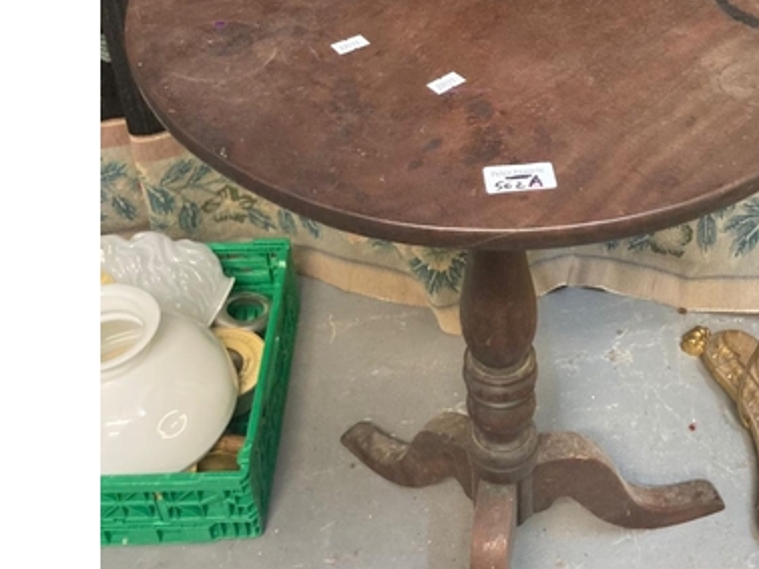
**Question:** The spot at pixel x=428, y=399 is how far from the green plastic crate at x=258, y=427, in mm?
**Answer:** I get 234 mm.

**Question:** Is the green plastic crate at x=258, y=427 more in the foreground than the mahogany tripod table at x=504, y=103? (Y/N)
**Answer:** N

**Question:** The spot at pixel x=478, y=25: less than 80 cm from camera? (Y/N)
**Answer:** N

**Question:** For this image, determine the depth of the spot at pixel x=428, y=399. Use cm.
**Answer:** The depth is 180.9 cm.

